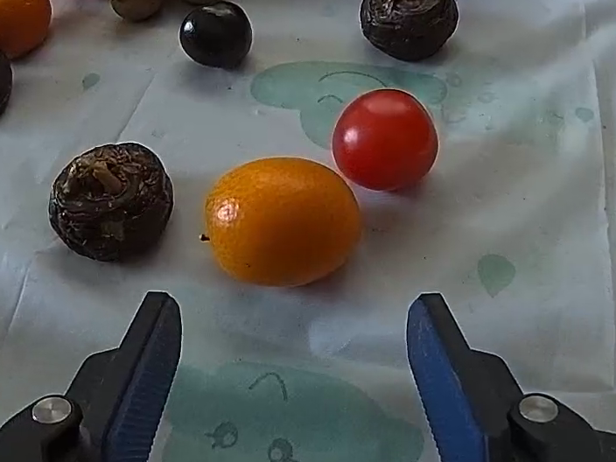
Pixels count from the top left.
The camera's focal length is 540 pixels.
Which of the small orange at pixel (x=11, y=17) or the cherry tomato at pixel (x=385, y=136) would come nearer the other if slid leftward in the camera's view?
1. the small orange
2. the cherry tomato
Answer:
2
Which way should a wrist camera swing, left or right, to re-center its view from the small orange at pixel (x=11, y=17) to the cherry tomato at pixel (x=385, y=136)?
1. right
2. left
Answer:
1
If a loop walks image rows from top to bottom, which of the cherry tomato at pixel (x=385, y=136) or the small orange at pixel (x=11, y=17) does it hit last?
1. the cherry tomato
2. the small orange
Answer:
1
